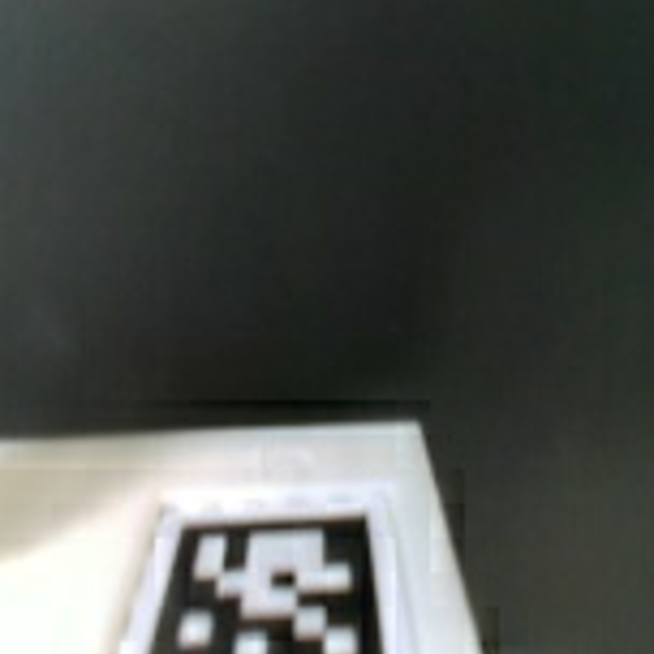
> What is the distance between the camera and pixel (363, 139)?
~4.1in
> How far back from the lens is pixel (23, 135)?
~4.0in
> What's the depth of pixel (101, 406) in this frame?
~4.3in
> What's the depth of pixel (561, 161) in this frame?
~4.2in
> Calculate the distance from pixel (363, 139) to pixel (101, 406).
~1.9in
